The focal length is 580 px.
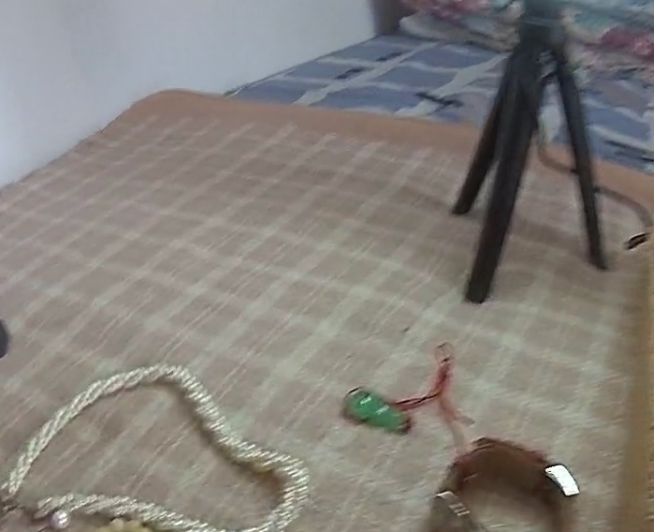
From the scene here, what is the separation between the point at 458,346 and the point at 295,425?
0.10 m

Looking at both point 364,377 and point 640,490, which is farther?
point 364,377

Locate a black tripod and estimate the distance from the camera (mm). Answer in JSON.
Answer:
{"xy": [508, 157], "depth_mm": 331}

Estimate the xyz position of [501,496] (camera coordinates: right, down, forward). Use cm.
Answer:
(7.6, 9.4, 22.2)

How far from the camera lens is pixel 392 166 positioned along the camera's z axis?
20.08 inches

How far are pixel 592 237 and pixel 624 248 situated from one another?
1.67 inches

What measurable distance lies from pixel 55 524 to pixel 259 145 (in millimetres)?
422

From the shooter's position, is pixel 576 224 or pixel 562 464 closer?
pixel 562 464

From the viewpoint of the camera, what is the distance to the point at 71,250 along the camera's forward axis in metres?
0.42

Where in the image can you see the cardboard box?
(633,501)

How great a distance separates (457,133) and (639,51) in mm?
671

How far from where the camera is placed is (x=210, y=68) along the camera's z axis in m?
0.82

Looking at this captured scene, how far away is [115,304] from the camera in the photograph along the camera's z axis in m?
0.35

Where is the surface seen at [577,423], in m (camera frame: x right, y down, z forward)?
(0.123, 0.070, 0.254)

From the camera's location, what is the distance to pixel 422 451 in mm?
245

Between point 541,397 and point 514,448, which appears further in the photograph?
point 541,397

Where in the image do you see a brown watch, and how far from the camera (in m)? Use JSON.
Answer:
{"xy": [502, 524], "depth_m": 0.210}

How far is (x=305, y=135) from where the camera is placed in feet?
1.92

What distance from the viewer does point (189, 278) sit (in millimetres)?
372

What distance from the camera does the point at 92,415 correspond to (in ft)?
0.90
